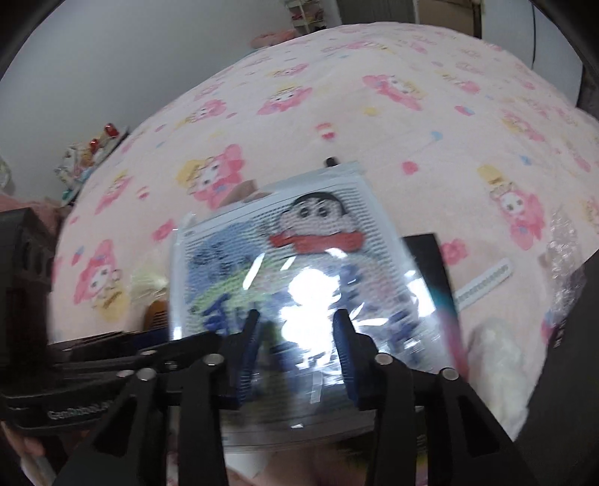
how far behind the plastic-wrapped cartoon kit at x=300, y=288, depth-wise, is the point at x=475, y=180? Reply in plain English.
=> 1.0 inches more distance.
How far off is the point at x=242, y=220 from whoever took this picture? Reply in plain English.
=> Depth: 5.8 inches.
Can you measure the point at x=475, y=180 to the point at x=242, y=220? Reply in plain English.
=> 7.6 inches or so.
